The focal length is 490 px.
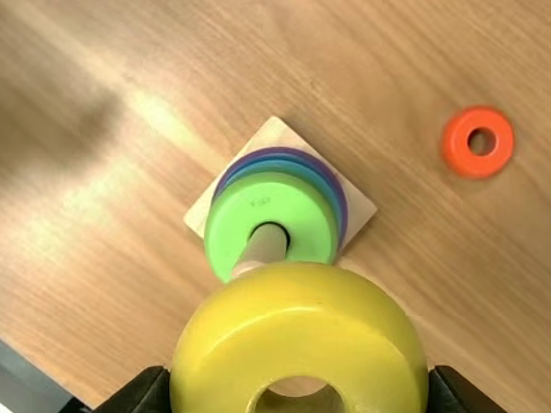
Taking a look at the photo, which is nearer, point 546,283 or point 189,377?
point 189,377

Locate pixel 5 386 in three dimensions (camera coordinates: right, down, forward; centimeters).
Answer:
(-19.2, 12.9, 34.7)

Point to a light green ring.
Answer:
[282,199]

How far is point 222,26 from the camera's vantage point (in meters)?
0.298

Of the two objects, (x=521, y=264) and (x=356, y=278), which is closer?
(x=356, y=278)

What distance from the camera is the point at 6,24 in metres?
0.303

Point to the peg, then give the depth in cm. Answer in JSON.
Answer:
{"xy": [264, 245], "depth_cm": 16.8}

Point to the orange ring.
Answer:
(478, 143)

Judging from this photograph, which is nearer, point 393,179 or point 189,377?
point 189,377

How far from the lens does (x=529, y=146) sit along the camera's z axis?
297 mm

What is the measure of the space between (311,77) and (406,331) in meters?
0.236

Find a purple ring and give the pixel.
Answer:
(343, 218)

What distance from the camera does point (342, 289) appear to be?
0.280 ft

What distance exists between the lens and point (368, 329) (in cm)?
8.0

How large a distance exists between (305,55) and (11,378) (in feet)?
1.016

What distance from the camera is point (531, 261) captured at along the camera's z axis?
0.304 metres

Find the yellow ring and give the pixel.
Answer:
(300, 312)

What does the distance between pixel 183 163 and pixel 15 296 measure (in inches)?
5.54

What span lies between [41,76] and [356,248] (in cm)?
22.3

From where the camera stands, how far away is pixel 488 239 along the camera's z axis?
0.996ft

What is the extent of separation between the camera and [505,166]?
29.9 cm

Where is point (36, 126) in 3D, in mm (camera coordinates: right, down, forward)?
(-149, -50, 308)
